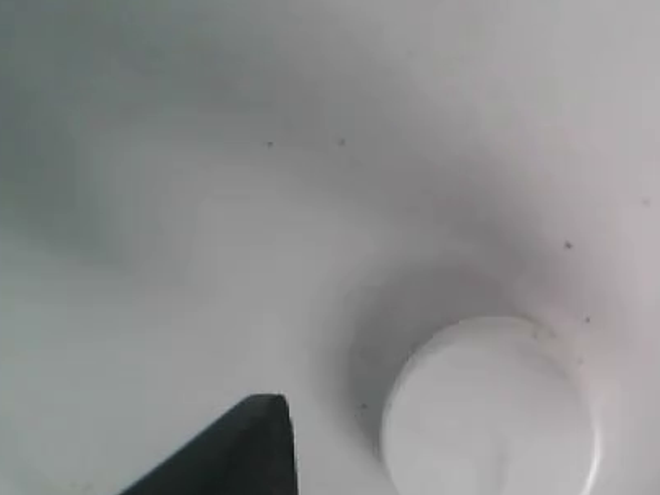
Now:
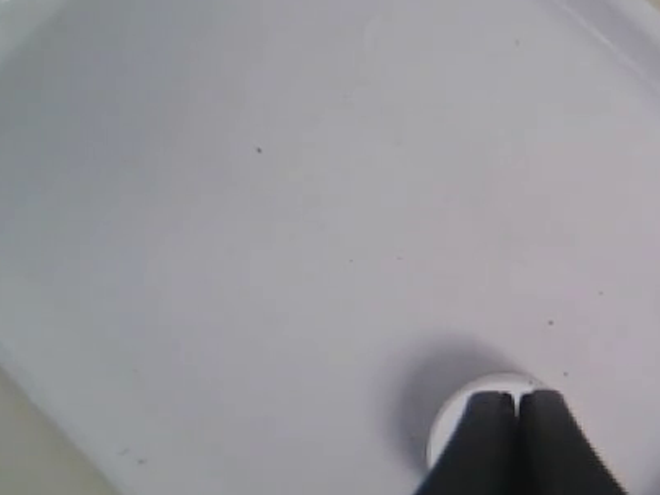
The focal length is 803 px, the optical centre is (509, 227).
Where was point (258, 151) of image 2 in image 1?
out of view
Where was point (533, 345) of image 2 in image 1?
[542, 276]
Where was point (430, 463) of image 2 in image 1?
[391, 443]
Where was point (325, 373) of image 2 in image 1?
[238, 311]
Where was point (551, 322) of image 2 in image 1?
[569, 243]
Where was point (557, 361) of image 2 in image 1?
[578, 300]
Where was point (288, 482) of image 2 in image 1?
hidden
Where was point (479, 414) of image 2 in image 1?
on the gripper
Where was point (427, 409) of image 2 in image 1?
[386, 364]
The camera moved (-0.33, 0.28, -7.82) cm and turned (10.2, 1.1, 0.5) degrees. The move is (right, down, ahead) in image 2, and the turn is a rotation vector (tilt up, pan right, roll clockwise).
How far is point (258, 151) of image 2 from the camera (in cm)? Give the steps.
Match in image 1: out of view, so can't triangulate
Depth by eye ≈ 23.8 cm
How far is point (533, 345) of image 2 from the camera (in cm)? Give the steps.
Match in image 1: (542, 276)
Lens distortion: small
With the camera's turn undone = (542, 276) rotated by (-10.2, -1.1, -0.5) degrees = (528, 422)
Parallax in y = 422 - 345 = 77 px
Pixels from centre = 422 - 227 = 195 px
Depth = (focal length * move down - pixels from centre * move ahead) / parallax = (803 * 0.28 - 195 * (-7.82)) / 77 = (224.84 - (-1524.9)) / 77 = 1749.74 / 77 = 22.7 cm
